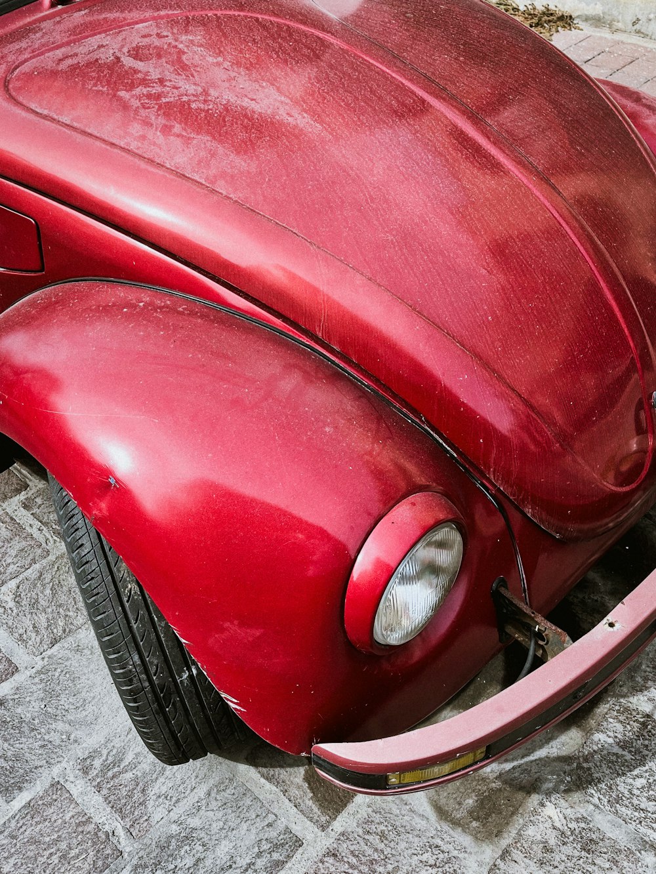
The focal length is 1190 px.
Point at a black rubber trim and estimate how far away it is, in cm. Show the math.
Pixel: (328, 359)
Opposite edges: (44, 285), (521, 556)
Apparent size = sqrt((521 - 44)^2 + (556 - 285)^2) = 549 px
True size ≈ 73.4 cm
Distance = focal length * true size / apparent size = 1190 * 73.4 / 549 = 159.1 cm
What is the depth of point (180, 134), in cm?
171.6
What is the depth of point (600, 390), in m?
1.663
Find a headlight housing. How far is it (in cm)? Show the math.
Pixel: (403, 572)
Opposite edges: (363, 650), (443, 497)
Apparent size = sqrt((443 - 363)^2 + (650 - 497)^2) = 173 px
True size ≈ 21.4 cm
Distance = focal length * true size / apparent size = 1190 * 21.4 / 173 = 147.2 cm
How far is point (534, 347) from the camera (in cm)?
163.7
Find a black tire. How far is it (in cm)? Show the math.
Pixel: (143, 650)
Opposite edges: (49, 475), (204, 755)
Apparent size = sqrt((204 - 49)^2 + (755 - 475)^2) = 320 px
True size ≈ 46.2 cm
Distance = focal length * true size / apparent size = 1190 * 46.2 / 320 = 171.8 cm
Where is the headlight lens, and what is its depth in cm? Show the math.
Pixel: (419, 585)
Opposite edges: (383, 644), (455, 526)
Apparent size = sqrt((455 - 383)^2 + (644 - 526)^2) = 138 px
True size ≈ 17.4 cm
Distance = focal length * true size / apparent size = 1190 * 17.4 / 138 = 150.0 cm
